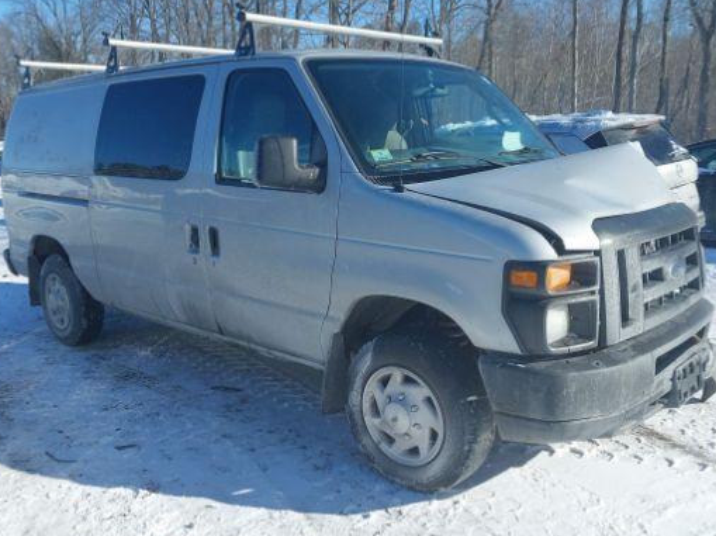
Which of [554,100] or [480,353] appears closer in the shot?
[480,353]

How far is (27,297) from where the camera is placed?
8.12m

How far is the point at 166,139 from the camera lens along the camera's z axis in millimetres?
4783

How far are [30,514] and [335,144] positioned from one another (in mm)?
2403

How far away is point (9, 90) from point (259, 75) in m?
73.8

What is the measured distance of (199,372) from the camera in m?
5.52

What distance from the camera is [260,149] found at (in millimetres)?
3651

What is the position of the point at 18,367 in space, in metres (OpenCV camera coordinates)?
(-2.71, 0.80, 5.80)

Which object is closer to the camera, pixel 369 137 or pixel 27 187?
pixel 369 137

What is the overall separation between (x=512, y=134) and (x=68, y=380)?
368 cm

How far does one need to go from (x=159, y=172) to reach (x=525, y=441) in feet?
9.61

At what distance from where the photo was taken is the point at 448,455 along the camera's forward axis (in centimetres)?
351

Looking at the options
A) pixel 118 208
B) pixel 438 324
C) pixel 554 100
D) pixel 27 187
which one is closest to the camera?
pixel 438 324

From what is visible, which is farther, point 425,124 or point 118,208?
point 118,208

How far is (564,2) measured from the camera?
3289 cm

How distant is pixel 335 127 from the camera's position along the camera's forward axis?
12.5 ft

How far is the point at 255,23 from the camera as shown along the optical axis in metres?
4.37

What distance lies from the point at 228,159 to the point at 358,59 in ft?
3.19

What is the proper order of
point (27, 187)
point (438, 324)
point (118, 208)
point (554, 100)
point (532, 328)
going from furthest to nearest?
point (554, 100)
point (27, 187)
point (118, 208)
point (438, 324)
point (532, 328)

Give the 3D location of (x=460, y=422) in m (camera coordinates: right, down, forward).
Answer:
(0.49, 0.74, 3.43)

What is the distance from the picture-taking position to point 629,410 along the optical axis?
329 centimetres

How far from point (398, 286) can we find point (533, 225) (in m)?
0.72

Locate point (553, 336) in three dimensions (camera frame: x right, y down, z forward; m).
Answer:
(0.85, 0.30, 3.14)
